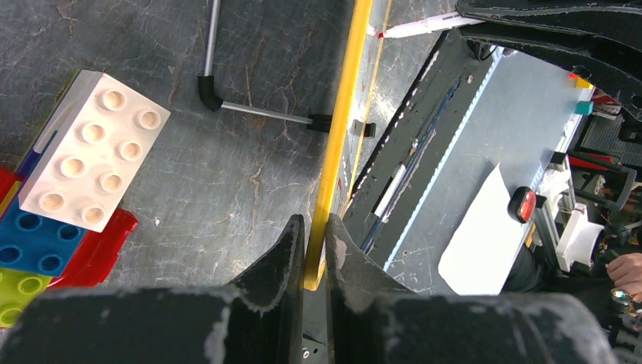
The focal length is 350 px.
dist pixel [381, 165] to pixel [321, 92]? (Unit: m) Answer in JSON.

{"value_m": 0.124}

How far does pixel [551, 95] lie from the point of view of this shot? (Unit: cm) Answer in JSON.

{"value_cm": 69.4}

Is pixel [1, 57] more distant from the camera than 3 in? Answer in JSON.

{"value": true}

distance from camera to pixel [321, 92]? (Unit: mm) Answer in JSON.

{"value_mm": 318}

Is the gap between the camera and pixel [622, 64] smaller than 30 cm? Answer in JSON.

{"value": true}

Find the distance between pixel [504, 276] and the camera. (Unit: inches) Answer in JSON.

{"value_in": 29.7}

